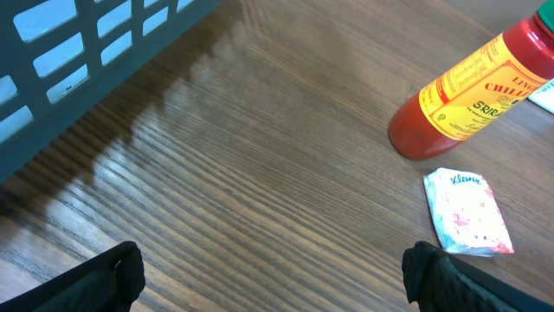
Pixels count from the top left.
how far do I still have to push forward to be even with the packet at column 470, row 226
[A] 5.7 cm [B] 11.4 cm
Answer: [B] 11.4 cm
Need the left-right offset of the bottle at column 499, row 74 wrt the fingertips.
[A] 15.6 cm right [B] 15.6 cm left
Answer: [A] 15.6 cm right
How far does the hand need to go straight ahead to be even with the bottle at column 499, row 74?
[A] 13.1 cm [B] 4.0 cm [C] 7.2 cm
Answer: [A] 13.1 cm
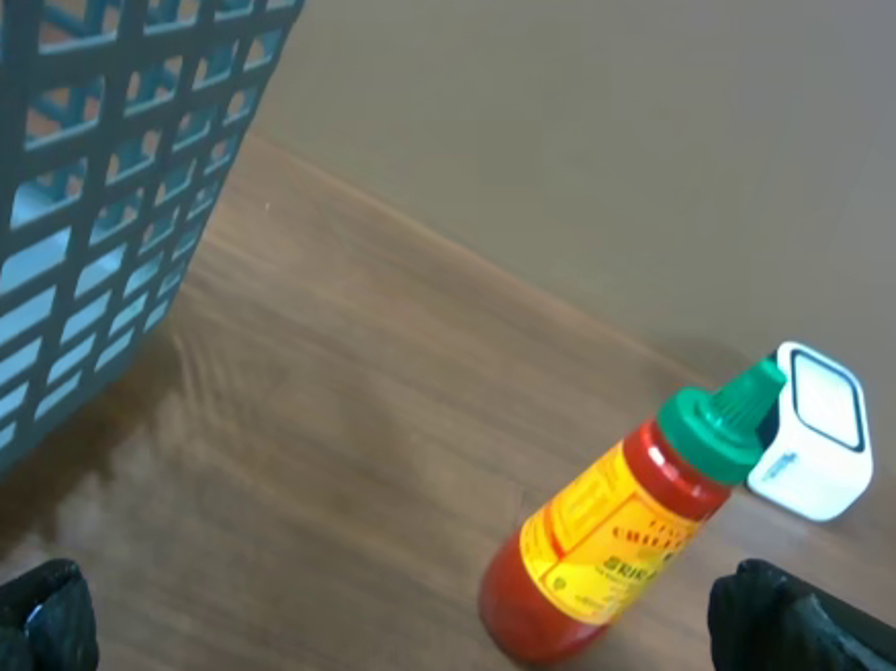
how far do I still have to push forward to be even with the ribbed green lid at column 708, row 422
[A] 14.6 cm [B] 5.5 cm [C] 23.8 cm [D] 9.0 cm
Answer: [A] 14.6 cm
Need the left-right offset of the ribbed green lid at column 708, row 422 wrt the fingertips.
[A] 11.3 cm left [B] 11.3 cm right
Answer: [B] 11.3 cm right
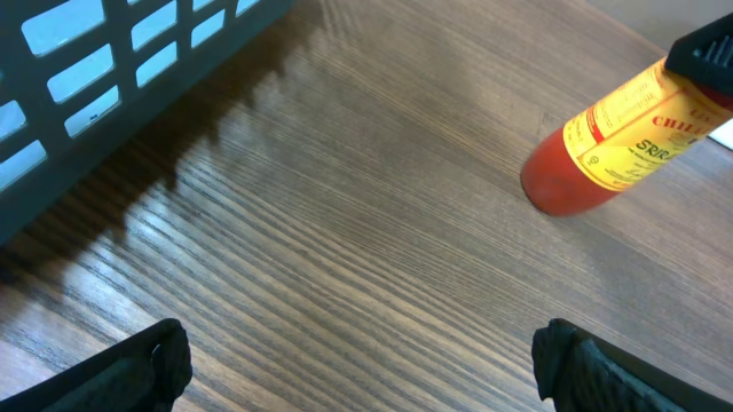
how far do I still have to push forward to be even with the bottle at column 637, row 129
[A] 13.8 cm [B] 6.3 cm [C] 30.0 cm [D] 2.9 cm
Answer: [A] 13.8 cm
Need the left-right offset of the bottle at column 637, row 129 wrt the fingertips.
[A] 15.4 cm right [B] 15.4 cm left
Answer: [A] 15.4 cm right
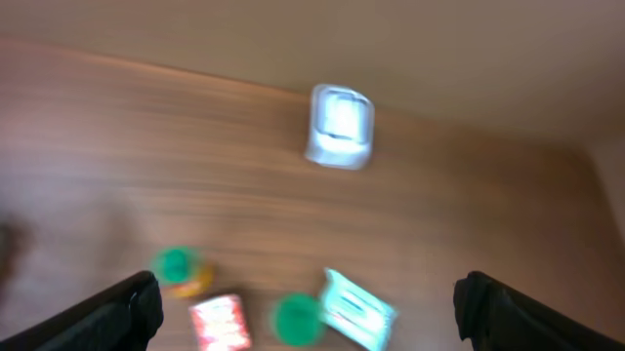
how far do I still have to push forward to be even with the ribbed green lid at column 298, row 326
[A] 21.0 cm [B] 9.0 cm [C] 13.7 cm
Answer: [A] 21.0 cm
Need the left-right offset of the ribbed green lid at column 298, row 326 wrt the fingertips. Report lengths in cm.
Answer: 2.0 cm left
